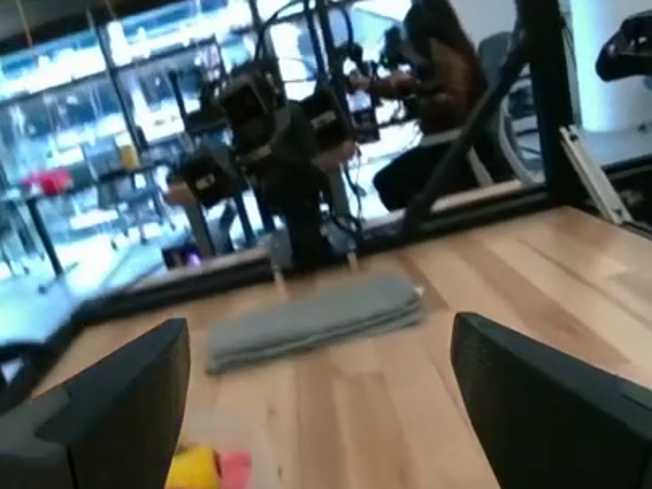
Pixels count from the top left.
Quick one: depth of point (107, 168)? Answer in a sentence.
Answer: From the viewpoint of this photo, point (107, 168) is 13.1 feet away.
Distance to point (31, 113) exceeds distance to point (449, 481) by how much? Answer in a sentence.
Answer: From the viewpoint, point (31, 113) is farther than point (449, 481) by approximately 11.4 feet.
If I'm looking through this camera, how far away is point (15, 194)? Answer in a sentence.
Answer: The distance between the lens and point (15, 194) is 12.7 feet.
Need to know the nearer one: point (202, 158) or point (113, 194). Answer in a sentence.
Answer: Between point (202, 158) and point (113, 194), the one that comes first in depth is point (202, 158).
